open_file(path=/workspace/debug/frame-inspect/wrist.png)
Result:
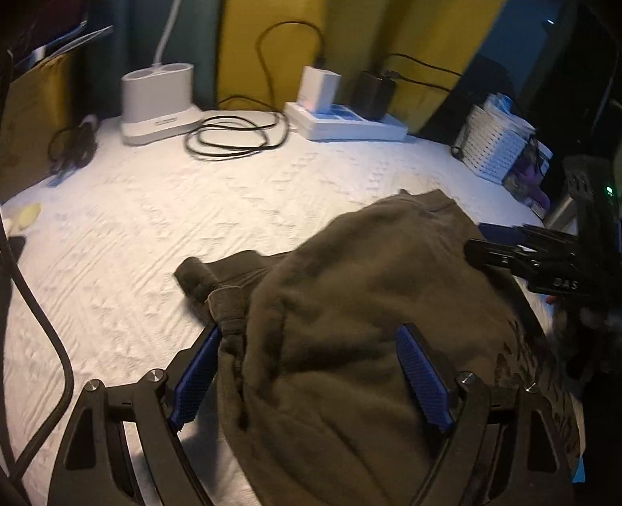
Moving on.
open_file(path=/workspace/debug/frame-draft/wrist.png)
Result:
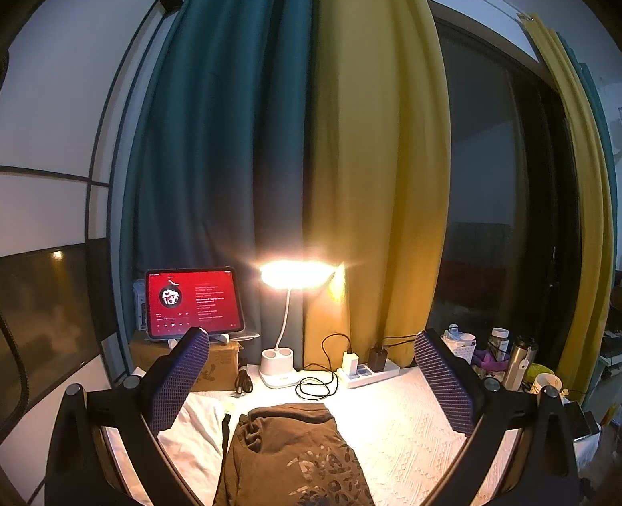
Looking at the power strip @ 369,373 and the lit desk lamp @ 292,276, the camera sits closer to the lit desk lamp.
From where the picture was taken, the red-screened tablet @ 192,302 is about 54.3 centimetres away.
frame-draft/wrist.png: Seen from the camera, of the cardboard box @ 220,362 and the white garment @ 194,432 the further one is the cardboard box.
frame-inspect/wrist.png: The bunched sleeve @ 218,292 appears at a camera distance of 11.0 centimetres.
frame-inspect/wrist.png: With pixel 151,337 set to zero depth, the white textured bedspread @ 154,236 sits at 3.8 centimetres.
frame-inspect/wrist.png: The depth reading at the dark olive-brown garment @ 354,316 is 11.5 centimetres.
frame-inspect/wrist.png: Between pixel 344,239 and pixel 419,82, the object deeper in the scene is pixel 419,82.
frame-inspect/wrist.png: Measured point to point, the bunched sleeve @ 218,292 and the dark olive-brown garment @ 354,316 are 6.6 centimetres apart.
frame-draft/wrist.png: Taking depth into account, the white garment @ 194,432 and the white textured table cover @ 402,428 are 44.6 centimetres apart.
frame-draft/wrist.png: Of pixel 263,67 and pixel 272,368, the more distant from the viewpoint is pixel 272,368.
